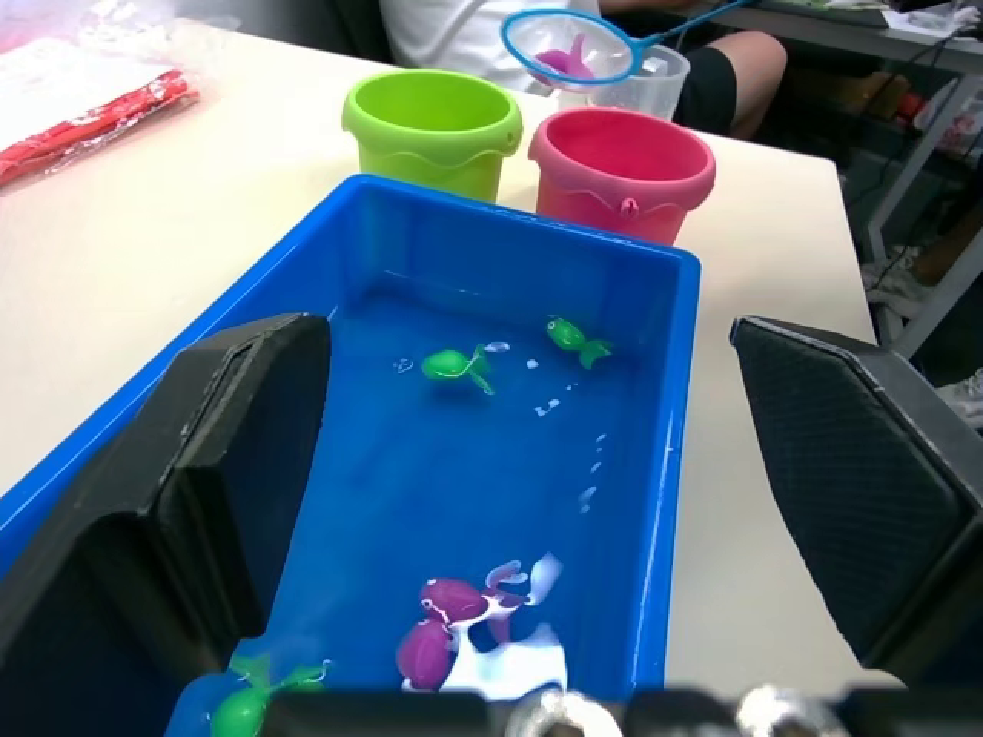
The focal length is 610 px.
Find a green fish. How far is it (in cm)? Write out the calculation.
Location: (564, 333)
Edge pixels: (548, 330), (601, 357)
Size in pixels = √((601 - 548)² + (357 - 330)²) = 59 px
Real size ≈ 3.3 cm
Distance from the camera = focal length · real size / size in pixels = 610 · 3.3 / 59 = 34.1 cm
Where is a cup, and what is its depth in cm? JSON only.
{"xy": [397, 111], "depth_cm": 41.5}
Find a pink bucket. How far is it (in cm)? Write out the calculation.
Location: (639, 183)
Edge pixels: (529, 149), (709, 192)
Size in pixels = √((709 - 529)² + (192 - 149)²) = 185 px
Real size ≈ 10.8 cm
Distance from the camera = focal length · real size / size in pixels = 610 · 10.8 / 185 = 35.6 cm
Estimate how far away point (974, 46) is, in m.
1.021
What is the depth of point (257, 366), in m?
0.069
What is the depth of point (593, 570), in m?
0.242
